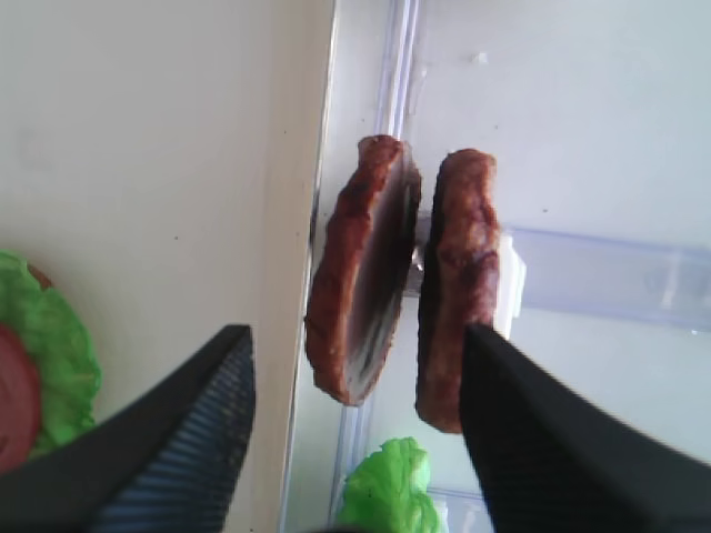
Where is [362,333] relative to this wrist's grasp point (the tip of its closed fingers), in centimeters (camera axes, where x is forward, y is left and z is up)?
(4.1, -0.2, 0.0)

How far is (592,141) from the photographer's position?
219 mm

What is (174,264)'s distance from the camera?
23.8cm

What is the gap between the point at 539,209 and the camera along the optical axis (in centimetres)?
22.6

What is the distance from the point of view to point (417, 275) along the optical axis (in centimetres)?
22.9

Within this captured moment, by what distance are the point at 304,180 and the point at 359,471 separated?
0.130 m

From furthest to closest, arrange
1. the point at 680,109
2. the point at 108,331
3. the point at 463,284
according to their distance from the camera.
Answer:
1. the point at 108,331
2. the point at 680,109
3. the point at 463,284

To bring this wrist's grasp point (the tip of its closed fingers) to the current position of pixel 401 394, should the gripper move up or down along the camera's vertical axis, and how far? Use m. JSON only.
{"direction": "down", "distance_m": 0.041}

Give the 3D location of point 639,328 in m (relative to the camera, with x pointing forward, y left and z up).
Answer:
(0.232, -0.119, -0.033)

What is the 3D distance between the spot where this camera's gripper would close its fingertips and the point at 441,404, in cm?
4.2

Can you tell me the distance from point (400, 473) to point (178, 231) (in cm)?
14.1

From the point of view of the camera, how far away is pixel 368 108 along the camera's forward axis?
223mm

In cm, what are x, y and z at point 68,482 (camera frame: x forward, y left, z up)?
(6.2, 3.3, -2.6)

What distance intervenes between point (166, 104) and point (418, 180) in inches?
4.36

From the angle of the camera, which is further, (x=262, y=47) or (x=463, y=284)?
(x=262, y=47)

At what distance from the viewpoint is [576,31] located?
0.212 metres

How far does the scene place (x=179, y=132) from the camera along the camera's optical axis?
22.8 cm

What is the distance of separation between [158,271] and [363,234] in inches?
5.15

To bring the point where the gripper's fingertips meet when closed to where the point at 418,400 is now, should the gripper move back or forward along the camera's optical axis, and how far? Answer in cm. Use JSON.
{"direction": "forward", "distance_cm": 4.0}

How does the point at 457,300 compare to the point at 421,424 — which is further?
the point at 421,424

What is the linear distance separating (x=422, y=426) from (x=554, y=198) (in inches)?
4.61

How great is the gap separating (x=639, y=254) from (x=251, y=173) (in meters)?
0.165

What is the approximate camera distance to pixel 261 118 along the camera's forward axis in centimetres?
22.5

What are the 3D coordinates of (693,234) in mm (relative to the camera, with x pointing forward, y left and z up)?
(223, -137, 6)

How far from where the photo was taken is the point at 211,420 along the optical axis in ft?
0.299

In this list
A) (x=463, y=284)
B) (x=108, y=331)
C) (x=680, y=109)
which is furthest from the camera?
(x=108, y=331)

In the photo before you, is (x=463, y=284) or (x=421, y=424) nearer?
(x=463, y=284)
